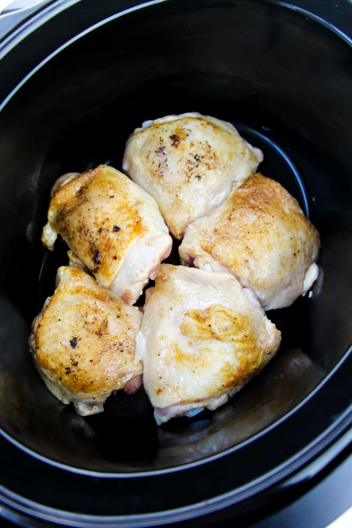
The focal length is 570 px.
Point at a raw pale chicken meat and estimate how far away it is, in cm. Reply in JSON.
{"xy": [200, 340], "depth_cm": 40.8}
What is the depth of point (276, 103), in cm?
49.9
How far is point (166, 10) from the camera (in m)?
0.426
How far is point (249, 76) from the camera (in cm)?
48.7
